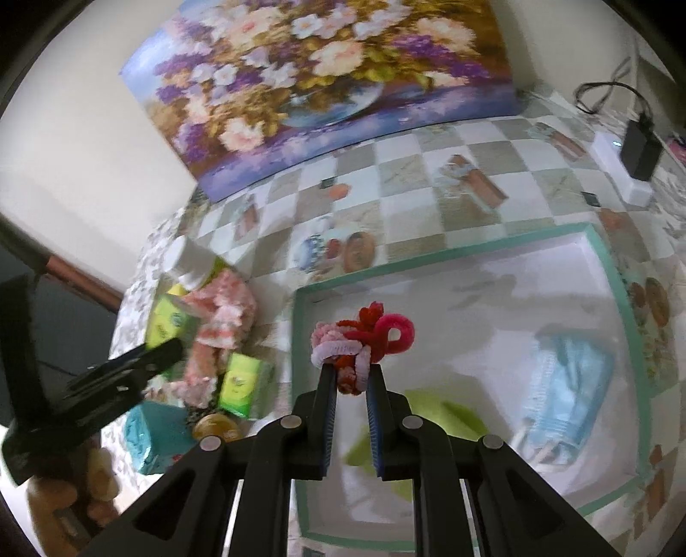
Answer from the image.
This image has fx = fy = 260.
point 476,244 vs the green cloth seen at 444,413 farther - Point 476,244.
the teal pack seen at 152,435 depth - 19.2 centimeters.
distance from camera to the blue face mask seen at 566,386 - 13.7 centimeters.
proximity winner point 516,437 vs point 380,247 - Point 516,437.
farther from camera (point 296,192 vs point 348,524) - Point 296,192.
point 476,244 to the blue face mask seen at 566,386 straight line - 13.6 centimeters.
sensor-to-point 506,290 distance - 19.4 centimeters.
